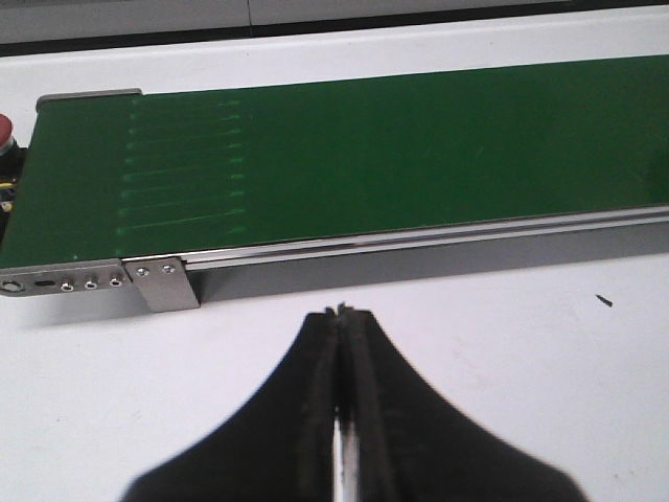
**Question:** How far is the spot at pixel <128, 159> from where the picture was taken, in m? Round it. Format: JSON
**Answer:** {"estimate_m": 0.36}

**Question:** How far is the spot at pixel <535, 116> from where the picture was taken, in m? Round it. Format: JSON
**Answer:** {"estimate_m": 0.39}

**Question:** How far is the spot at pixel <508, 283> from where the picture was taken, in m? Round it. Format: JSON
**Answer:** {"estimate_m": 0.39}

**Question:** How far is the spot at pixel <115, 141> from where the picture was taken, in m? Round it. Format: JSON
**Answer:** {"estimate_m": 0.37}

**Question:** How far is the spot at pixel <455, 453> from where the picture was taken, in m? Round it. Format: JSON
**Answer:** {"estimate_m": 0.06}

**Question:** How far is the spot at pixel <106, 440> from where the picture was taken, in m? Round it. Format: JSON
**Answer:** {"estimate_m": 0.32}

